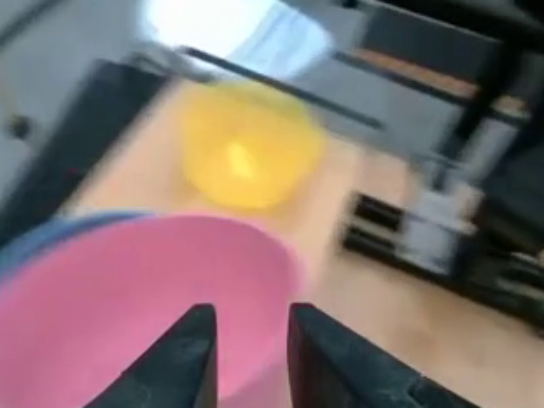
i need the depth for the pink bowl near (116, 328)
0.303 metres, roughly.
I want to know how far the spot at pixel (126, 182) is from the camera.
It's about 0.456 metres away.
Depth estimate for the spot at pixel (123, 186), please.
About 0.452 metres.
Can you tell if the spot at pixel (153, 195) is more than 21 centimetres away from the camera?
yes
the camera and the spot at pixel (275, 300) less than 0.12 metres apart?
no
